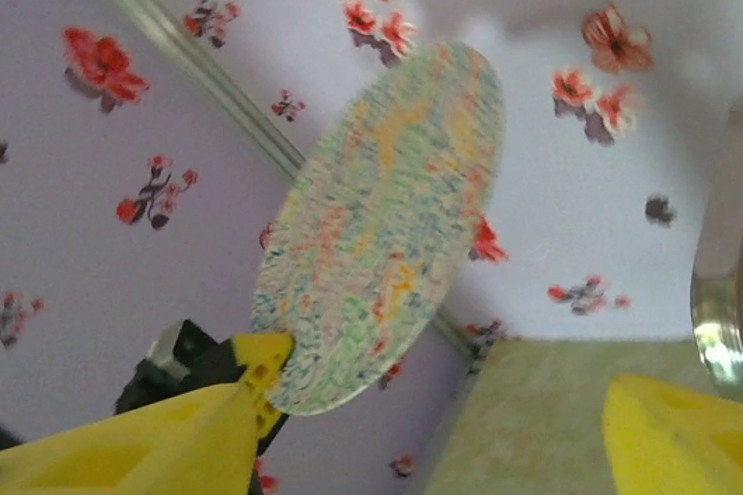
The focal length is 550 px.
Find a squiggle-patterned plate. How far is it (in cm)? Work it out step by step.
Location: (376, 225)
Edge pixels: (281, 410), (468, 47)
Apparent span = √((468 − 281)² + (410 − 47)²) = 408 px
True span ≈ 24.1 cm
Depth = focal length × true span / apparent span = 550 × 24.1 / 408 = 32.5 cm
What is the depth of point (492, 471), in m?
0.75
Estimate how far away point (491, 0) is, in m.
0.51
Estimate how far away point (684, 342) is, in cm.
70.1
